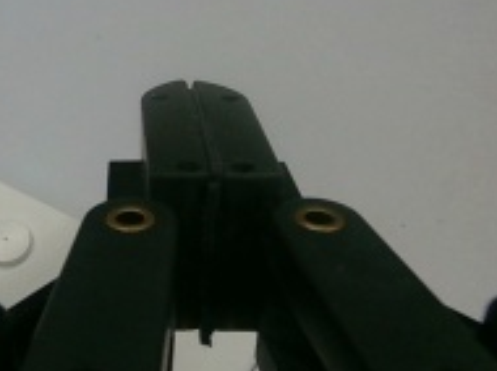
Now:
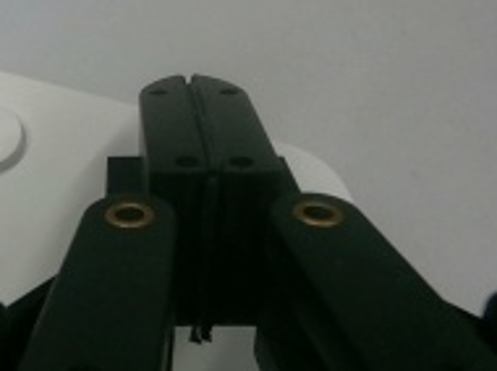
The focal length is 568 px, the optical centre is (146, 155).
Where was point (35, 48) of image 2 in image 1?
hidden
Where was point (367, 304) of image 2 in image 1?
on the gripper
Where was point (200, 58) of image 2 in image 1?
hidden
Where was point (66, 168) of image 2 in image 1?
out of view
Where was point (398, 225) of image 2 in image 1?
out of view
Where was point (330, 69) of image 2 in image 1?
out of view
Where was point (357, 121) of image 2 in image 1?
out of view
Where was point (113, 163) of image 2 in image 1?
on the gripper
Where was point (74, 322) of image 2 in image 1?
on the gripper
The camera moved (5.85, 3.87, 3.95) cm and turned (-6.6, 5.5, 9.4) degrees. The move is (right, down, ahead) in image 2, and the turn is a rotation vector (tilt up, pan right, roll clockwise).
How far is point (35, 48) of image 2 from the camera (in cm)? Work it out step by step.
Match in image 1: hidden, so can't triangulate
Depth ≈ 16.1 cm
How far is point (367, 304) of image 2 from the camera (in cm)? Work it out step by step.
Match in image 1: it moves with the camera, so can't triangulate
Depth ≈ 6.1 cm
